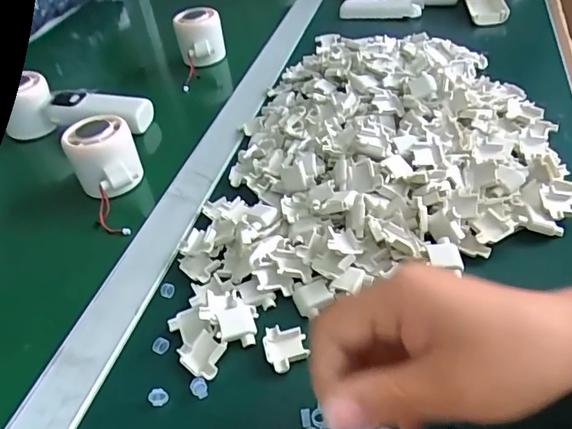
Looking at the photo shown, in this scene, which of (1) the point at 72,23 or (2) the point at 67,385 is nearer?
(2) the point at 67,385

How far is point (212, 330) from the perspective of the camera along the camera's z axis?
0.31m

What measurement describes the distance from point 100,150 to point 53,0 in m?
0.51

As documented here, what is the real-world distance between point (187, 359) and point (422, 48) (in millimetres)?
389

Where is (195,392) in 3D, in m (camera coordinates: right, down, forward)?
(-0.051, 0.100, 0.290)

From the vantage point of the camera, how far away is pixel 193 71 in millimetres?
627

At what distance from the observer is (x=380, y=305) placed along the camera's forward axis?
0.683 ft

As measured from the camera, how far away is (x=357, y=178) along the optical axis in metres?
0.38

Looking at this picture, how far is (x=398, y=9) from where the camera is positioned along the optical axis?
0.67 m

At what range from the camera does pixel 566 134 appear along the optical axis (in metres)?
0.44

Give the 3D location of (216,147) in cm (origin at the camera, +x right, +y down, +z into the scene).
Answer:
(-6.6, -6.4, 49.3)

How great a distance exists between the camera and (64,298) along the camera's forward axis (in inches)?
27.30

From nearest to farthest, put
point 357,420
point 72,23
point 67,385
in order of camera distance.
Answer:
point 357,420
point 67,385
point 72,23

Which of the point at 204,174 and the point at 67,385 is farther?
the point at 204,174

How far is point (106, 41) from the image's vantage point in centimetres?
93.6

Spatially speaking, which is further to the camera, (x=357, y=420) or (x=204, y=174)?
(x=204, y=174)

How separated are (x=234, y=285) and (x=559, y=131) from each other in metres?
0.31

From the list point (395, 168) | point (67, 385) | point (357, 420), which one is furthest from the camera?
point (395, 168)

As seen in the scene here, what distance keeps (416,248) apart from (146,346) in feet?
0.60

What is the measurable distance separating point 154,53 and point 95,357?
976mm

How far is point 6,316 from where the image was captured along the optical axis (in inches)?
26.21

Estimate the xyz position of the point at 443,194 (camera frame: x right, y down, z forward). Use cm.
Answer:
(11.3, -1.5, 36.7)

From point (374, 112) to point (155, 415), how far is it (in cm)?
30.2
